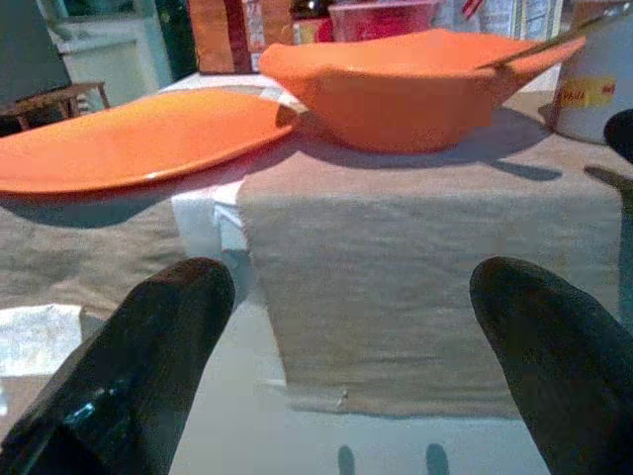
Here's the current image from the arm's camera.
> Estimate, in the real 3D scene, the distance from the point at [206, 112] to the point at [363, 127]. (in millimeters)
186 mm
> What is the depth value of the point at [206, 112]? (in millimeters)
361 mm
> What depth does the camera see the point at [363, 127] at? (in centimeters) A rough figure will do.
24 cm
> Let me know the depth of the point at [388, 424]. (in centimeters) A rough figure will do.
34 cm
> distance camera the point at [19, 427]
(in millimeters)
53 mm
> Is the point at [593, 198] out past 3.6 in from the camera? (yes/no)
yes
